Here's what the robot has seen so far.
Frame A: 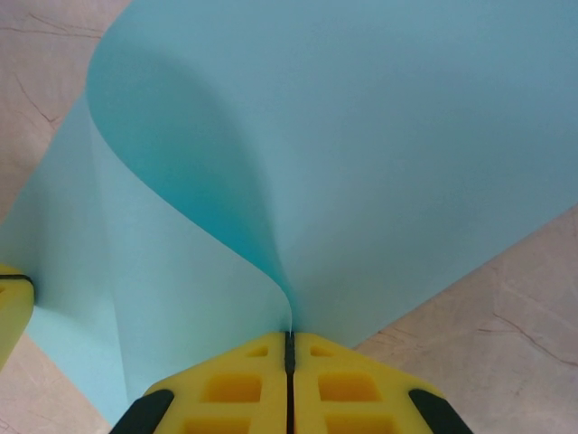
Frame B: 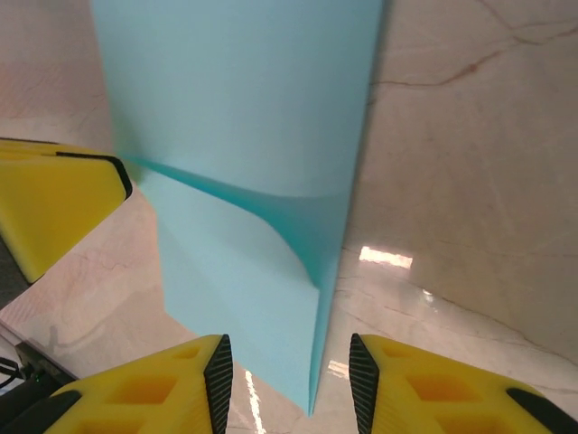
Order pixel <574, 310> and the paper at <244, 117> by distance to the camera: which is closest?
pixel <574, 310>
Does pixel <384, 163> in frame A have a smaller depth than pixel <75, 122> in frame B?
Yes
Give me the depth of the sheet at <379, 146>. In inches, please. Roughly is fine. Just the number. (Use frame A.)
3
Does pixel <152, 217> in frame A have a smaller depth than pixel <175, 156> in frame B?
Yes
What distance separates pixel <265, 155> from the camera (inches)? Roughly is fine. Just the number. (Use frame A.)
3
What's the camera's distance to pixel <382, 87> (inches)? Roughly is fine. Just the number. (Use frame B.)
4
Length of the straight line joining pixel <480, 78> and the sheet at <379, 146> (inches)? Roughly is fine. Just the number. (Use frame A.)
1
